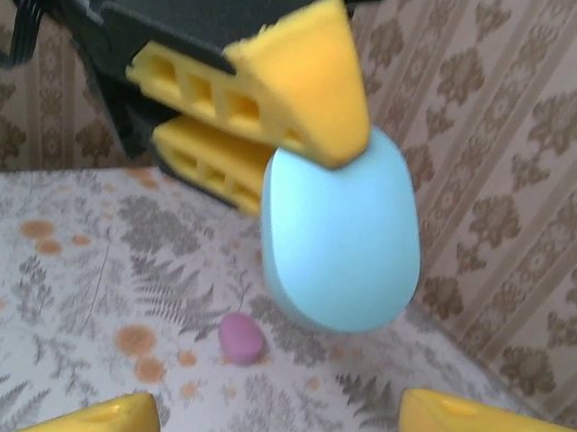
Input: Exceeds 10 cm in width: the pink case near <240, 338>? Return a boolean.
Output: false
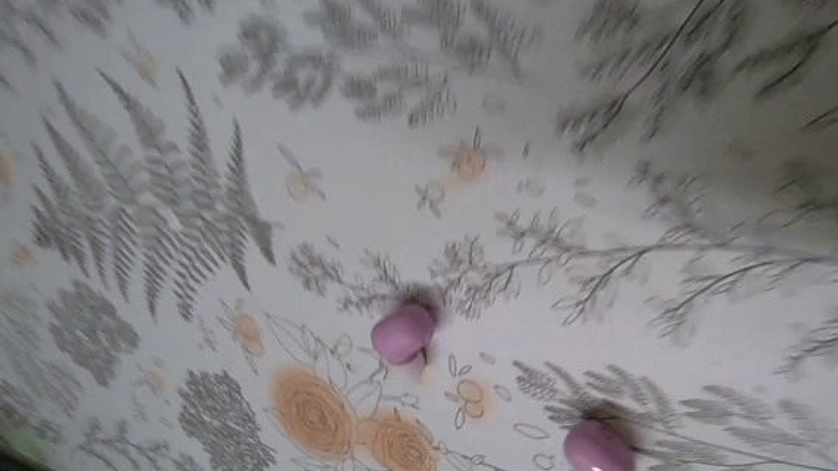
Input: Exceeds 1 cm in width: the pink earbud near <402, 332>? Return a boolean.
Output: true
